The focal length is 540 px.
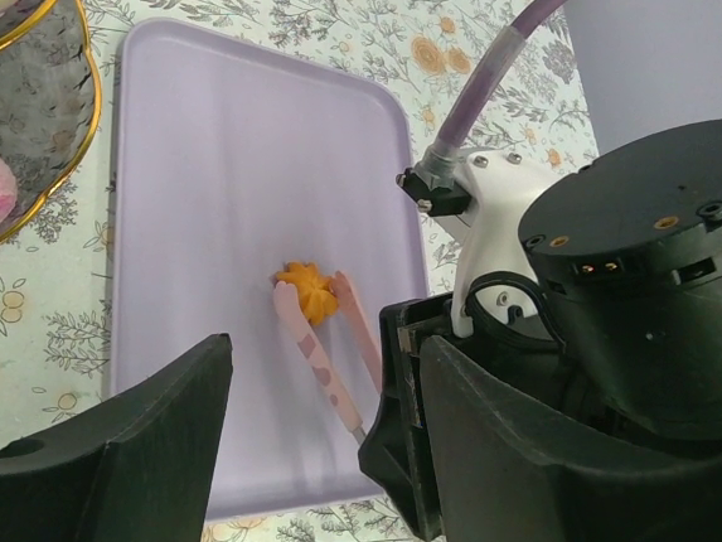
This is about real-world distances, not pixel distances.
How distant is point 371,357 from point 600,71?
0.551m

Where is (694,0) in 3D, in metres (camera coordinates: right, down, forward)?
(0.368, -0.298, 0.616)

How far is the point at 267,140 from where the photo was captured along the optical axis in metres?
0.377

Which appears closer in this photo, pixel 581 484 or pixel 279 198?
pixel 581 484

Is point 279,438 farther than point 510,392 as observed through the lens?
Yes

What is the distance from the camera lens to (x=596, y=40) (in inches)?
27.84

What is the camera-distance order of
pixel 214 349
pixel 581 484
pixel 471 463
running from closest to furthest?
1. pixel 581 484
2. pixel 471 463
3. pixel 214 349

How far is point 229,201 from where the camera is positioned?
34.8 cm

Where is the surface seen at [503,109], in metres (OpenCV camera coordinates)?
(0.141, -0.161, 0.548)

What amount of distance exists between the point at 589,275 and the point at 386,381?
5.35 inches

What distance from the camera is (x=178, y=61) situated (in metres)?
0.354

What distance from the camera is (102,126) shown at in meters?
0.315

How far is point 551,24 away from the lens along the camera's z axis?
65.0 cm

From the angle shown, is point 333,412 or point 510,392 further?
point 333,412

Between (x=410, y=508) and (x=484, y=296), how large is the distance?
0.107 m

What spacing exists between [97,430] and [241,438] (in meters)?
0.241

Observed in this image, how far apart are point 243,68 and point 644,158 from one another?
0.316m

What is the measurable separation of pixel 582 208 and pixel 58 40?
31.0 centimetres

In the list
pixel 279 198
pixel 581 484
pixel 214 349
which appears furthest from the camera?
pixel 279 198

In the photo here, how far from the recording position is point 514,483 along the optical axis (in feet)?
0.249

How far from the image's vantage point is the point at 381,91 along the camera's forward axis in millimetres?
447

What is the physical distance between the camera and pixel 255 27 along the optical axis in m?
0.401

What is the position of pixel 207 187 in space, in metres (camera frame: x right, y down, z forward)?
(-0.098, -0.053, 0.341)
